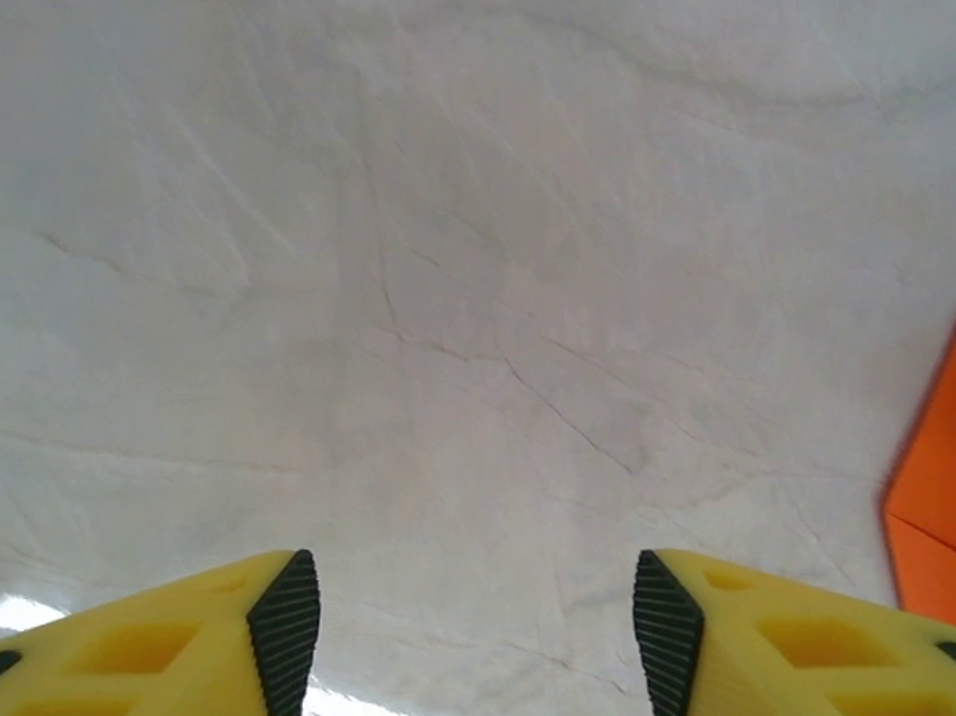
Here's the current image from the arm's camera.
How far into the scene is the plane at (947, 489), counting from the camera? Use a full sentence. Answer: In camera coordinates, the plane at (947, 489) has a depth of 10.0 inches.
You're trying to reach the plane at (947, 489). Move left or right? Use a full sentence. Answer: Measured against the claw, the plane at (947, 489) lies right.
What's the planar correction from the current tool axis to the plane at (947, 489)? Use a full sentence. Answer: Aligning the claw with the plane at (947, 489) in the end effector's frame takes 7.6 inches to the right and 3.6 inches down.
